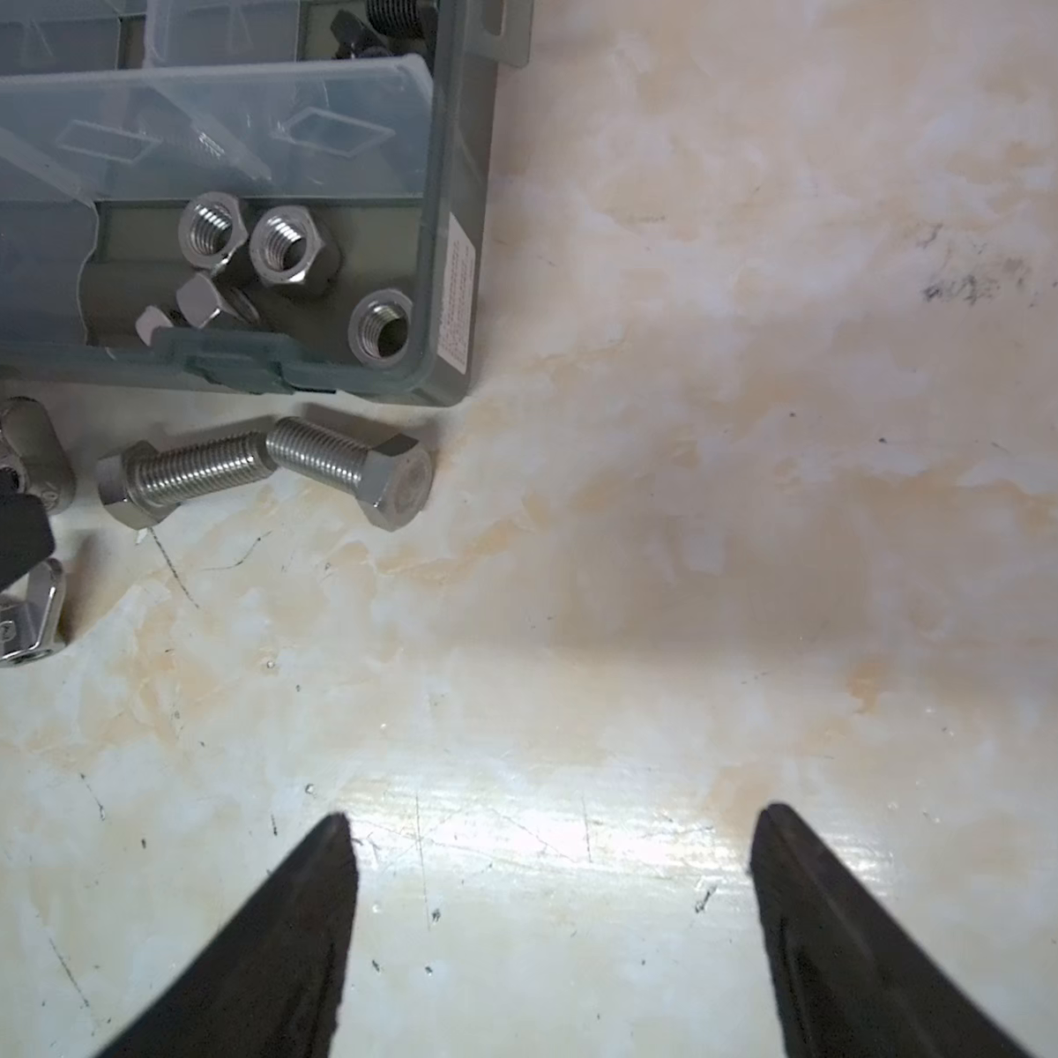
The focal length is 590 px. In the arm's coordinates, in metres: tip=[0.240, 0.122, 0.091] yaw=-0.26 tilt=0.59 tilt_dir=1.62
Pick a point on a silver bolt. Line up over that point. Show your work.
Silver bolt: at (380, 472)
Where the gripper would land: (620, 725)
Gap right in the image ≈ -0.066 m
Gap up in the image ≈ 0.068 m
Image right, in the arm's axes = (cos(yaw), sin(yaw)) = (cos(-0.26), sin(-0.26)) = (0.966, -0.257)
Image up, in the arm's axes = (-sin(yaw), cos(yaw)) = (0.257, 0.966)
Move = gap right × image right + gap up × image up = -0.066 × (0.966, -0.257) + 0.068 × (0.257, 0.966) = (-0.046, 0.083) m
New position = tip + move = (0.240, 0.122) + (-0.046, 0.083) = (0.194, 0.205) m
Distance to move = √((-0.046)² + 0.083²) = 0.095 m
Lined up already (within 0.02 m)? 0.095 ≥ 0.02, so no
